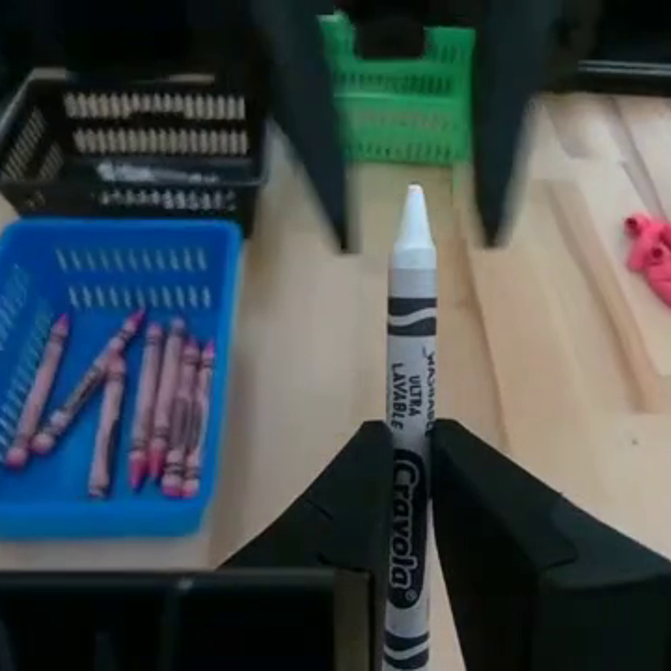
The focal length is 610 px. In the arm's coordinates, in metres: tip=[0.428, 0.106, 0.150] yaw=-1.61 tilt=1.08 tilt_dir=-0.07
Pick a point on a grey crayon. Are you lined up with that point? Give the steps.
Grey crayon: at (409, 403)
Going straight down, the gripper lands at: (419, 441)
Error right in the picture ≈ -0.003 m
Error up in the picture ≈ 0.001 m
Picture right, in the arm's axes = (cos(yaw), sin(yaw)) = (cos(-1.61), sin(-1.61)) = (-0.039, -0.999)
Picture up, in the arm's axes = (-sin(yaw), cos(yaw)) = (0.999, -0.039)
Move = error right × picture right + error up × picture up = -0.003 × (-0.039, -0.999) + 0.001 × (0.999, -0.039) = (0.001, 0.003) m
Target = tip + move = (0.428, 0.106) + (0.001, 0.003) = (0.429, 0.109) m
Distance to move = √(0.001² + 0.003²) = 0.003 m
Lined up (within 0.02 m)? 0.003 < 0.02, so yes
